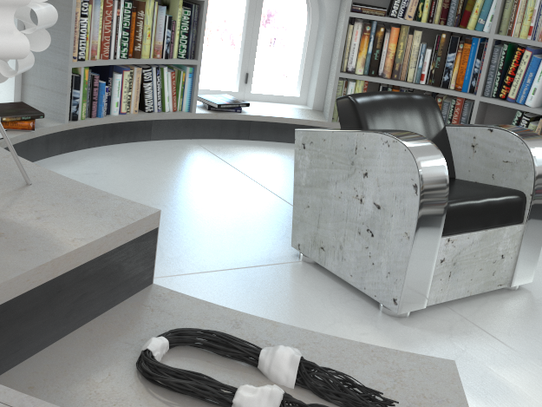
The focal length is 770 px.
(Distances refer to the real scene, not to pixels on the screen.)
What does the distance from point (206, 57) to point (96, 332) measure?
3065 centimetres

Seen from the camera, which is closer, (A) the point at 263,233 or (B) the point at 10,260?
(B) the point at 10,260

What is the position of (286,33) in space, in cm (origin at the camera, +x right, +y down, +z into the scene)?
(66, -718, 3224)

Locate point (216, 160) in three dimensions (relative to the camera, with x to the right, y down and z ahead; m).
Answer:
(-0.32, -0.25, 4.51)

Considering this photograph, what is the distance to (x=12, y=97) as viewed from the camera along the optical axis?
4243mm

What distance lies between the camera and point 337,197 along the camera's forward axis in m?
3.05

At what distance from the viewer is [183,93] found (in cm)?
481

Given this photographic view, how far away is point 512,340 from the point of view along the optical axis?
2.87 metres

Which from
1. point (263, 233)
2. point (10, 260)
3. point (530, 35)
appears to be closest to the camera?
point (10, 260)

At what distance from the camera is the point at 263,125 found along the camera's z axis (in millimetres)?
5063

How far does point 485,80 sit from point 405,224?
2418 millimetres

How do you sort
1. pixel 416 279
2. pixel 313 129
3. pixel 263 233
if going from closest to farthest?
pixel 416 279 < pixel 313 129 < pixel 263 233

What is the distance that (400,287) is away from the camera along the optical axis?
9.27 feet

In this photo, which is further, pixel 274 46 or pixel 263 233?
pixel 274 46

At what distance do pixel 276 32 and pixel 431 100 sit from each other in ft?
96.5

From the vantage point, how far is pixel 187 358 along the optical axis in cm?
143

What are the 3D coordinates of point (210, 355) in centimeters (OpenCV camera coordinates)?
(-11, 28, 145)

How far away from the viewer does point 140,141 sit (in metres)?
4.67

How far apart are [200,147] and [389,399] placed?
11.5ft

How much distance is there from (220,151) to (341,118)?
1.60 meters

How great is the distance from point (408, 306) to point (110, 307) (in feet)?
5.12

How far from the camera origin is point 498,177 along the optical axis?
3244mm

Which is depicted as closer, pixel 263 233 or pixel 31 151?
pixel 263 233
